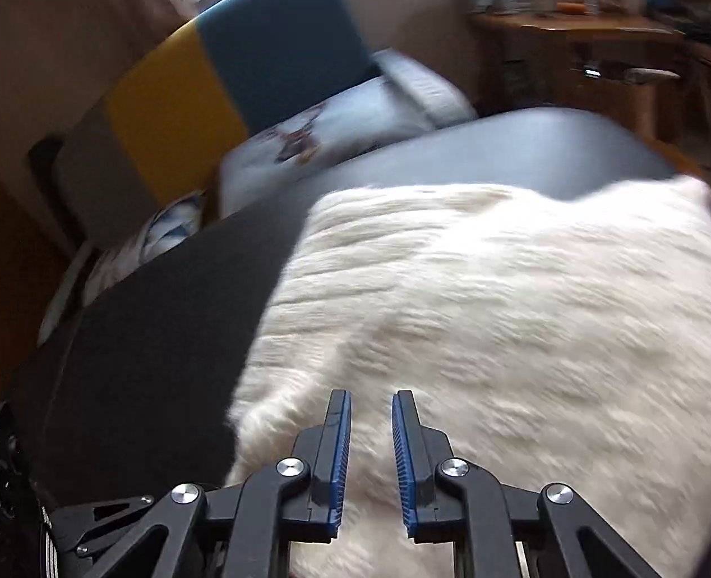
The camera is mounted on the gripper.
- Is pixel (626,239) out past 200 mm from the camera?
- no
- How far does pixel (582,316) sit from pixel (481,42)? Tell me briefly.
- About 1232 mm, straight-line.
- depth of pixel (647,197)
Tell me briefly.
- Approximately 119 mm.
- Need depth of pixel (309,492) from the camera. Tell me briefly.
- 66 mm or so.
